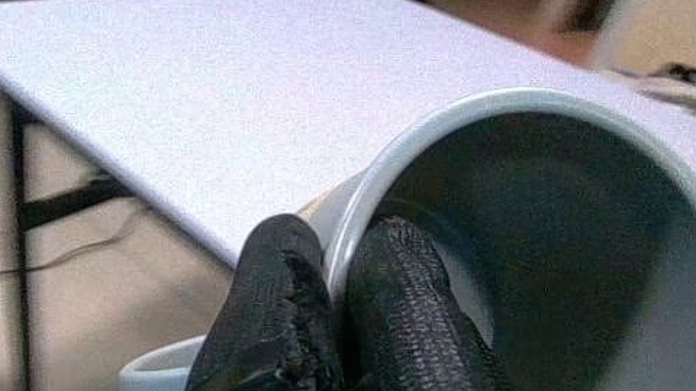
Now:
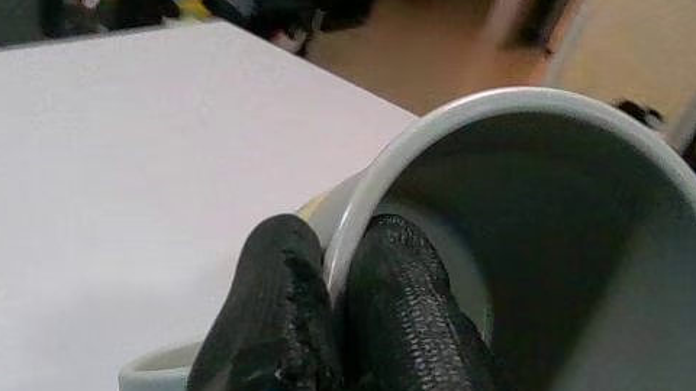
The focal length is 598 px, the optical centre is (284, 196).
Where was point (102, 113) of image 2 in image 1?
[274, 24]
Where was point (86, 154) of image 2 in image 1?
[274, 42]
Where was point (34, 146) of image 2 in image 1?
[243, 36]
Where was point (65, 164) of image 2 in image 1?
[265, 45]
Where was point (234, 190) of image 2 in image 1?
[366, 64]
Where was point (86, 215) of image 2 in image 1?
[286, 68]
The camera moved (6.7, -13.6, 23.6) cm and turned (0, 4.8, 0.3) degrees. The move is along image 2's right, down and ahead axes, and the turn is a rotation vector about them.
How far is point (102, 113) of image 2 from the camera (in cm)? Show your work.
Match in image 1: (274, 24)
Lens distortion: small
With the camera's turn undone = (274, 24) rotated by (0, -4.8, -0.3) degrees = (223, 23)
Parallax in x = 223 − 102 = 121 px
Pixels from centre = 223 − 284 = -61 px
Depth = (focal length × move right − pixels from centre × move ahead) ÷ parallax = (598 × 6.7 − (-61) × 23.6) ÷ 121 = (4006.6 − (-1439.6)) ÷ 121 = 5446.2 ÷ 121 = 45.0 cm
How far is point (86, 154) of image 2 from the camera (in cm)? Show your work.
Match in image 1: (274, 42)
Lens distortion: small
With the camera's turn undone = (274, 42) rotated by (0, -4.8, -0.3) degrees = (223, 41)
Parallax in x = 223 − 86 = 137 px
Pixels from centre = 223 − 284 = -61 px
Depth = (focal length × move right − pixels from centre × move ahead) ÷ parallax = (598 × 6.7 − (-61) × 23.6) ÷ 137 = (4006.6 − (-1439.6)) ÷ 137 = 5446.2 ÷ 137 = 39.8 cm
